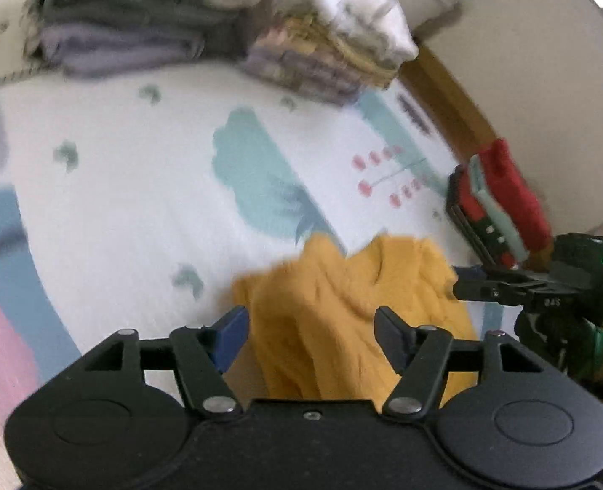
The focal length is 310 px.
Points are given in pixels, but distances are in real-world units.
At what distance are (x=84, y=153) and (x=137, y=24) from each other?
0.480 feet

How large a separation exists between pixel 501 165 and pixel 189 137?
525mm

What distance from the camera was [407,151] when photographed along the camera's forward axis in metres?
0.58

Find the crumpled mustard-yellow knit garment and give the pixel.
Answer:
(353, 305)

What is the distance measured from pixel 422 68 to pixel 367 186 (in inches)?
48.61

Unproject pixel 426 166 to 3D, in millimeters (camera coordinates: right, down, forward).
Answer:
(267, -169, 617)

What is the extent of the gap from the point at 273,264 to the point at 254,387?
108 mm

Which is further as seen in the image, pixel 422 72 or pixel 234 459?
pixel 422 72

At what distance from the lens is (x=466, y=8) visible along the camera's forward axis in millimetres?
1004

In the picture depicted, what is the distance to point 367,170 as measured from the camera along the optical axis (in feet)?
1.47

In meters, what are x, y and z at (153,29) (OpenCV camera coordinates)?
(-0.158, -0.223, 0.241)

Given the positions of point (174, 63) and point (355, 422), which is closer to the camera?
point (355, 422)

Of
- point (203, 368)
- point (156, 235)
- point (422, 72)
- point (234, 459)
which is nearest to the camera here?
point (234, 459)

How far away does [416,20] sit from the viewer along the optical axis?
0.98m

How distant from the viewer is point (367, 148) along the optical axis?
48.0 centimetres

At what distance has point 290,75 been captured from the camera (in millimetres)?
390

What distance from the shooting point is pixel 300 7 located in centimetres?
26.9

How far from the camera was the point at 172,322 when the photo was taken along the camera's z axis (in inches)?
7.87
